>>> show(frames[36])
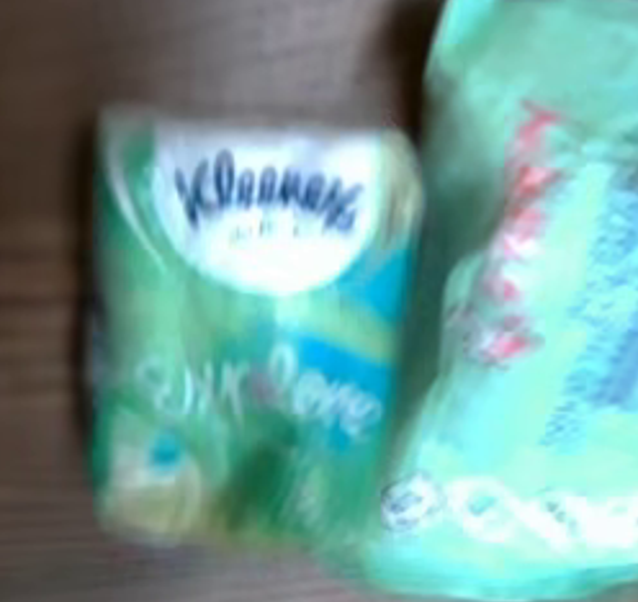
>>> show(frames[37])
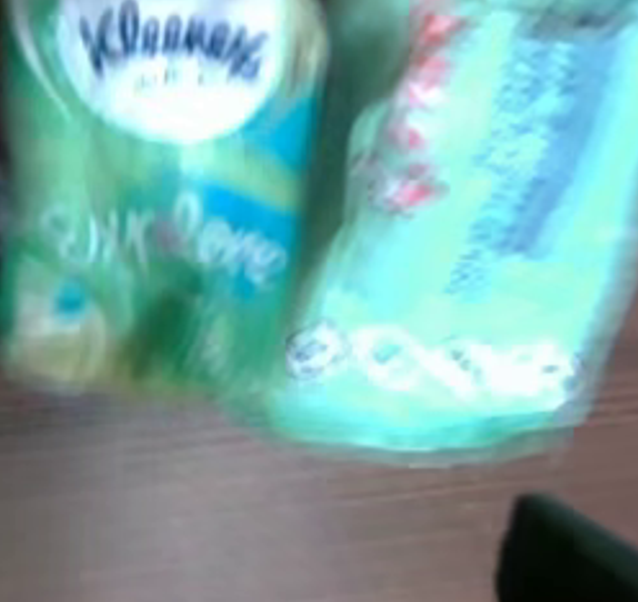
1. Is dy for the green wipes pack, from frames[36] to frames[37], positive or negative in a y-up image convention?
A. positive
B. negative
A
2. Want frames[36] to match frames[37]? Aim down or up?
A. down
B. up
A
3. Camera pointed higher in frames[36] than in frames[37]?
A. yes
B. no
A
